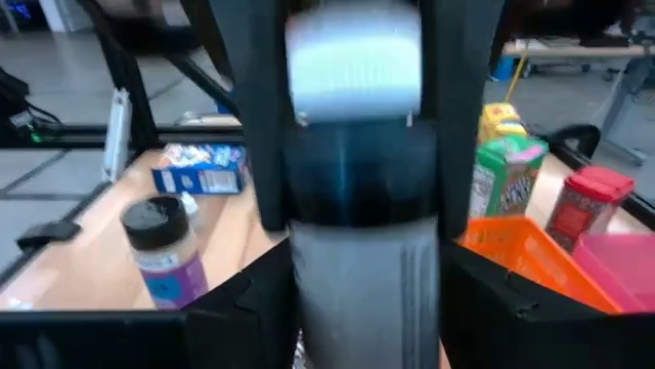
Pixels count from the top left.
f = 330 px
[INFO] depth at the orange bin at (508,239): 33.6 centimeters
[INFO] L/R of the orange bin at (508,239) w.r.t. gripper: right
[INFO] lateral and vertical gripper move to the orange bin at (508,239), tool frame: right by 17.3 centimeters, down by 11.3 centimeters
